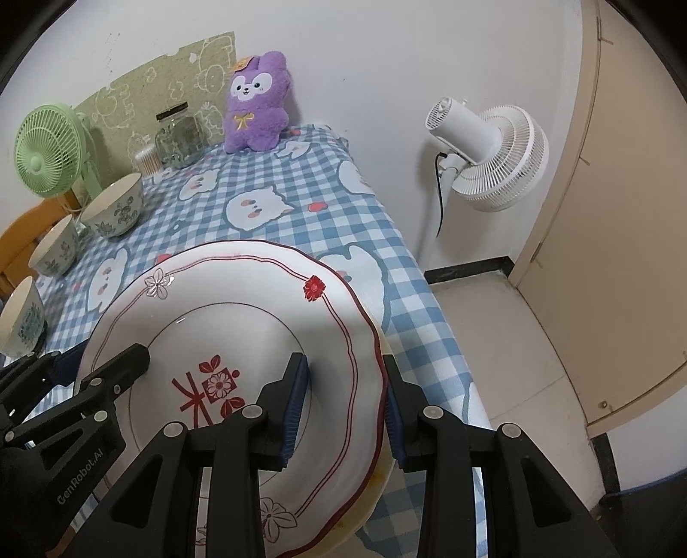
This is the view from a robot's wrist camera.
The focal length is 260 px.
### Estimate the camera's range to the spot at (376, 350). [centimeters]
10.4 cm

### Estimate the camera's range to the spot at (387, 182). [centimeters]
69.7 cm

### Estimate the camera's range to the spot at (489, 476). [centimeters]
6.1 cm

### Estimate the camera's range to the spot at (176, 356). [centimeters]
13.5 cm

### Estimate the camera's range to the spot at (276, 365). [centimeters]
13.0 cm

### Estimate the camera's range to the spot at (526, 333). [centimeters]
95.4 cm

